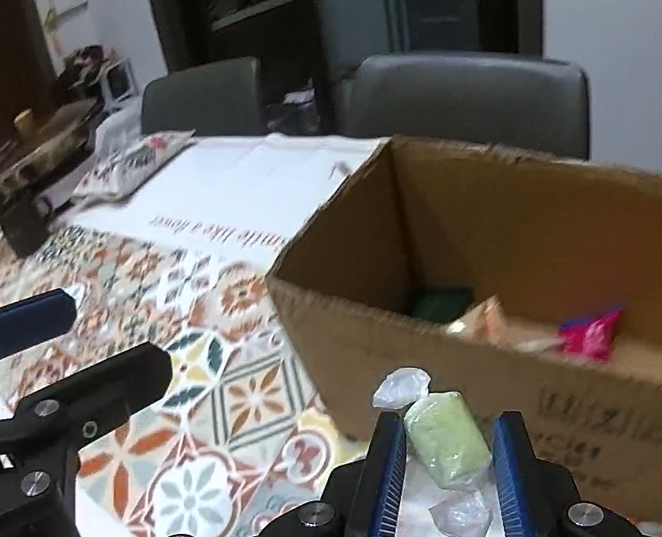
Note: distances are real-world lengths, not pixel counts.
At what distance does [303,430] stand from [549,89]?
20.71 inches

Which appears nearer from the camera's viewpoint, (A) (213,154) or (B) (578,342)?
(B) (578,342)

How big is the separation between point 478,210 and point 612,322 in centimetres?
12.2

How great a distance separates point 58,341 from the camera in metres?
0.50

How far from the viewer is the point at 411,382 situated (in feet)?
0.40

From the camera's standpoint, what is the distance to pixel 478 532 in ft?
0.35

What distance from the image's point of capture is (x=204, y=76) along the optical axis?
36.83 inches

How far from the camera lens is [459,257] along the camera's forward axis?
0.34 metres

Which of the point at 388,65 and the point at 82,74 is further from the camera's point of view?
the point at 82,74

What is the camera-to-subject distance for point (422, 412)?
11.6cm

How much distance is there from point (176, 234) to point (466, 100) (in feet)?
1.45

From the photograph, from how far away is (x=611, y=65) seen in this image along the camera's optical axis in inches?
40.07

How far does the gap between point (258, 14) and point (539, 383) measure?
100.06 inches

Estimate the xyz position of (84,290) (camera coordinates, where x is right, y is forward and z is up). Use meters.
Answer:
(-0.335, 0.569, -0.023)

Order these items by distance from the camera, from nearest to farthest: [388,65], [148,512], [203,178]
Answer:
[148,512]
[388,65]
[203,178]

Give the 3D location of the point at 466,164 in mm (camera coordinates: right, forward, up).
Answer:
(83, 284, 67)

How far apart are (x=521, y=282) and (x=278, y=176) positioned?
0.43 metres

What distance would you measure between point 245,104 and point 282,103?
1673mm

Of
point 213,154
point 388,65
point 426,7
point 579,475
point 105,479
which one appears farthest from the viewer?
point 426,7

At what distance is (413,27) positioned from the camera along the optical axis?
138.4cm

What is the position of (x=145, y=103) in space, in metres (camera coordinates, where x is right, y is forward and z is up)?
(-0.456, 1.007, 0.385)

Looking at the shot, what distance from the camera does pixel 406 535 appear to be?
0.824 feet
